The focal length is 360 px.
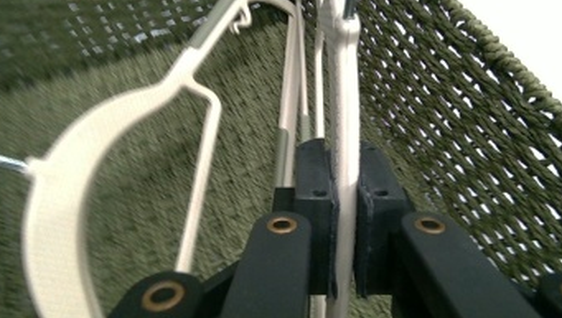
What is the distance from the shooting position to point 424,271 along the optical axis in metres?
0.061

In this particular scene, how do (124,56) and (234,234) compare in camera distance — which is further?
(124,56)

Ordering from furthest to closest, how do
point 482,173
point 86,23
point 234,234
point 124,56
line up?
point 124,56
point 86,23
point 234,234
point 482,173

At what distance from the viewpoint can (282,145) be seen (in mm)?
246

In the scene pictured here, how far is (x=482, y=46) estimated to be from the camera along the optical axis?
165 mm

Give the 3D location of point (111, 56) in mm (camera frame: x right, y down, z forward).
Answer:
(-129, -78, 275)

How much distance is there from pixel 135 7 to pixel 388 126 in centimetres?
20.2

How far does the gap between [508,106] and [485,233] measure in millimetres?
87

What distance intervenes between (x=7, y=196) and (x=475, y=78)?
0.276m

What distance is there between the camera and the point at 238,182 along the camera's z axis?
0.240 metres

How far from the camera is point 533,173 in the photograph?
0.168m

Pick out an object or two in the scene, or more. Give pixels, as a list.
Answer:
- white hanger (345, 99)

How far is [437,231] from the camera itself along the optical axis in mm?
69

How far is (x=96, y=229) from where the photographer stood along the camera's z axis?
218 mm

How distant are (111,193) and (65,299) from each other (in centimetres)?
9.9

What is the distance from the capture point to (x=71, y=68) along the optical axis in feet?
0.880

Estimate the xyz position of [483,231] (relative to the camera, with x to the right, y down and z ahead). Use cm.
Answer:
(12.5, 4.5, 21.4)

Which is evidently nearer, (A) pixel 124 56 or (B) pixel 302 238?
(B) pixel 302 238
